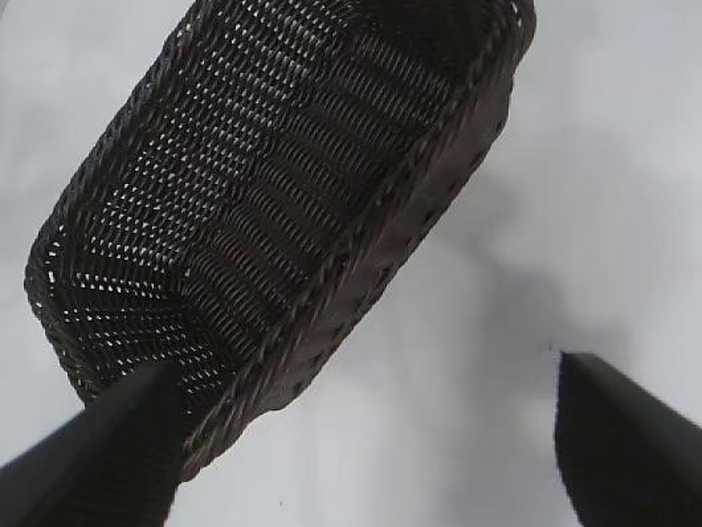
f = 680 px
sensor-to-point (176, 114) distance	0.382 m
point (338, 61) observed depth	0.431 m
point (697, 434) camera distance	0.091 m
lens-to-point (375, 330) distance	0.384 m
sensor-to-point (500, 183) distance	0.374 m
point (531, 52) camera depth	0.388 m
